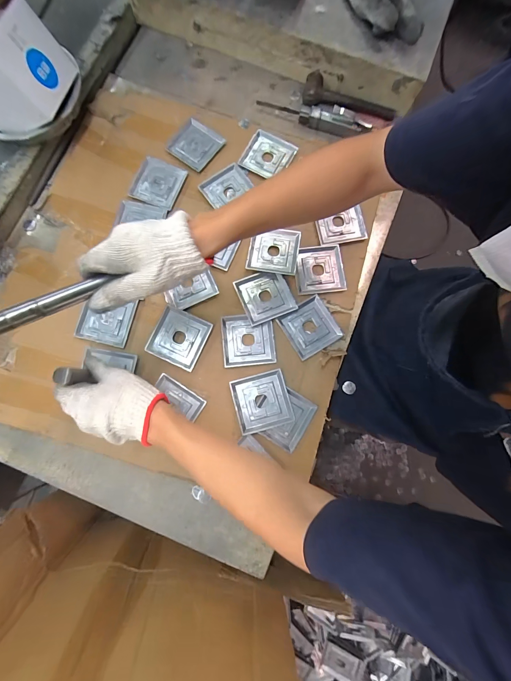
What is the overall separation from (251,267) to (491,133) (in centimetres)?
33.4

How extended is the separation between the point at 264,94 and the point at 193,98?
15.2cm

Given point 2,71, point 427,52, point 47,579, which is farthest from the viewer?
point 427,52

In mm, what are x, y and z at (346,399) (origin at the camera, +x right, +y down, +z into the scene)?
(171, 112, 527)

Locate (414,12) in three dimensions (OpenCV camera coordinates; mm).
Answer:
(273, -566, 489)

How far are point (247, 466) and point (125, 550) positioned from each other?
422mm

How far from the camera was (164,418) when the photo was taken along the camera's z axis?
348 millimetres

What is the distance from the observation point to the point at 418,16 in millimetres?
500

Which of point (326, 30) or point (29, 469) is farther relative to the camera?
point (326, 30)

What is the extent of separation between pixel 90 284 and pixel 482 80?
1.296 feet

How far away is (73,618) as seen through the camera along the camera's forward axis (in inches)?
16.50

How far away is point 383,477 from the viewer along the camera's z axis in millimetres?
1127

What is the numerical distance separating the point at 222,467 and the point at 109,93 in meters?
0.743

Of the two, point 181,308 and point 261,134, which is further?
point 261,134

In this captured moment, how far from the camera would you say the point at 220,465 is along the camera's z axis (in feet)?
1.030

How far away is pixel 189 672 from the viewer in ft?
1.232

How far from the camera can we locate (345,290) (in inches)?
20.15

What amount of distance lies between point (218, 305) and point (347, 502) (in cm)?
34.5

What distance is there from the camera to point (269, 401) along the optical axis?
0.468 m

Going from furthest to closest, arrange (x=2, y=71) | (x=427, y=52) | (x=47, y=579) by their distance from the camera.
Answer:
(x=427, y=52), (x=47, y=579), (x=2, y=71)

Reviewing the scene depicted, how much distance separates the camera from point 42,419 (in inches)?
17.73

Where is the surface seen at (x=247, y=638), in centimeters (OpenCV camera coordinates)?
(-1.3, 47.1, 43.9)

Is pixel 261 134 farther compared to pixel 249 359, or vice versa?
pixel 261 134
